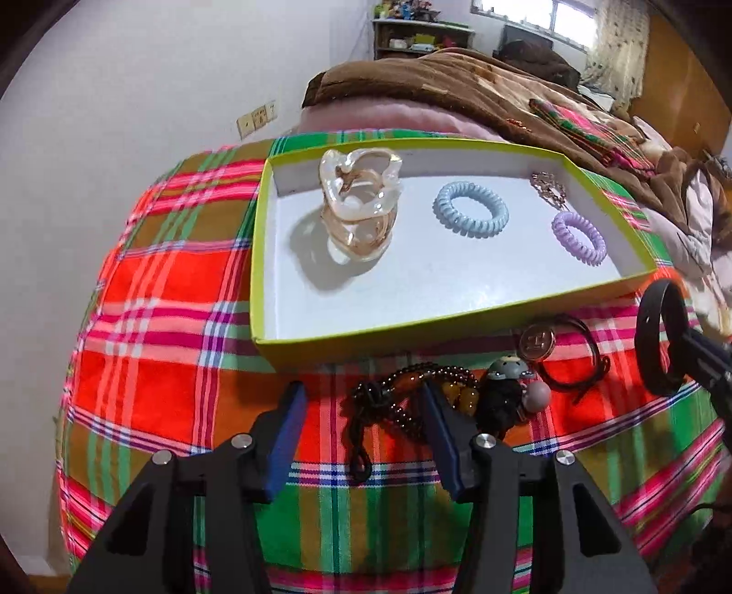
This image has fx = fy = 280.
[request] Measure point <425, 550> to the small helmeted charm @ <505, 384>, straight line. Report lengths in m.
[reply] roughly 0.082 meters
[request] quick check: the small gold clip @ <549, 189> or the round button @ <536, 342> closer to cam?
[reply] the round button
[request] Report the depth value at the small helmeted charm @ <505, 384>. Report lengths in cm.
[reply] roughly 11.0 centimeters
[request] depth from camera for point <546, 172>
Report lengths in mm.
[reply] roughly 209 millimeters
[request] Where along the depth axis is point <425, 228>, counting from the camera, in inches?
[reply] roughly 6.8 inches
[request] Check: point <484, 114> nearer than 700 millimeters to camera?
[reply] yes
